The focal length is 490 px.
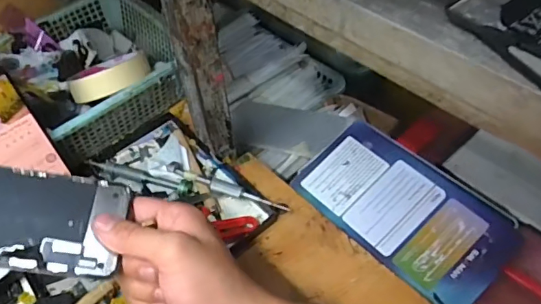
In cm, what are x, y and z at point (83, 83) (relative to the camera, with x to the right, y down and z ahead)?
(-18.9, -6.9, 48.1)

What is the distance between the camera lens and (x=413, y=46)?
0.856 ft

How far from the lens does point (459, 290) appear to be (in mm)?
415

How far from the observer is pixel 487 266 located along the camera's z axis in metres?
0.421

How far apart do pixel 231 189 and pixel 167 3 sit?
6.89 inches

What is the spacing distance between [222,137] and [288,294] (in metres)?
0.165

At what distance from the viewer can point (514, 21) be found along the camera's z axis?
0.237 metres

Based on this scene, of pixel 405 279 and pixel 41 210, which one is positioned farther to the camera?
pixel 405 279

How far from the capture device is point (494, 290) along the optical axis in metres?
0.431

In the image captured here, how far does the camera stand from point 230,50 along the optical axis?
27.38 inches

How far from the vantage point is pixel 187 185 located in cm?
47.4

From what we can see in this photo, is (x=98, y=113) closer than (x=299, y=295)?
No

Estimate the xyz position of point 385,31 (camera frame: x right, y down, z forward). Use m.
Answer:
(0.061, -0.064, 0.269)

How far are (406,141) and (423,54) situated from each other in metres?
0.289

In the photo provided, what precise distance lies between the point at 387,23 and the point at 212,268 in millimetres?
177

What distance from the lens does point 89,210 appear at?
1.103 ft

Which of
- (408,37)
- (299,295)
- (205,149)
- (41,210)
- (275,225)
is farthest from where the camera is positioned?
(205,149)

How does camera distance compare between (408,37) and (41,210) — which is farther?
(41,210)

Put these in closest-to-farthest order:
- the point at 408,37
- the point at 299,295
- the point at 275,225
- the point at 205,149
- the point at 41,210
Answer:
the point at 408,37 < the point at 41,210 < the point at 299,295 < the point at 275,225 < the point at 205,149

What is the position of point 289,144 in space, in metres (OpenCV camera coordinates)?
(0.021, -0.009, 0.600)

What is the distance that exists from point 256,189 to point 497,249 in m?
0.211

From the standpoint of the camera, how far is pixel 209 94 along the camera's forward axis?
43.8 centimetres

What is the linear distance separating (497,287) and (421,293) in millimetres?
67
